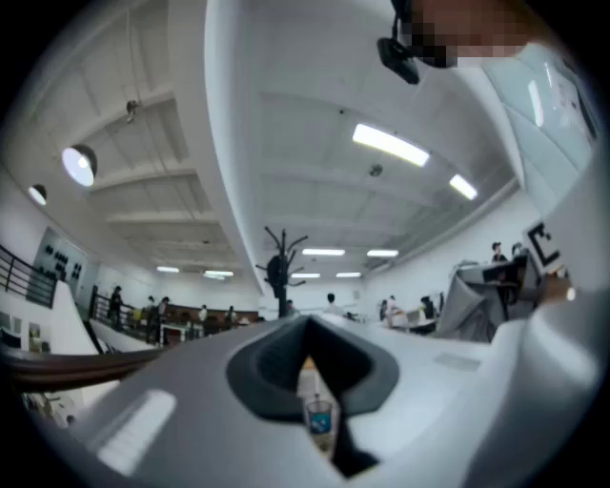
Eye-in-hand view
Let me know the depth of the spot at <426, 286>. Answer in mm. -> 4242 millimetres.
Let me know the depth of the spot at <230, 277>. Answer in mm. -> 5705 millimetres.
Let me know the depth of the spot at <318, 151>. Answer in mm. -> 2346 millimetres.
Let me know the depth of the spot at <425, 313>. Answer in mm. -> 2498 millimetres.
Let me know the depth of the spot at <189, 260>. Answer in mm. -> 4812 millimetres.
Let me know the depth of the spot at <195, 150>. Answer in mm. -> 731 millimetres.
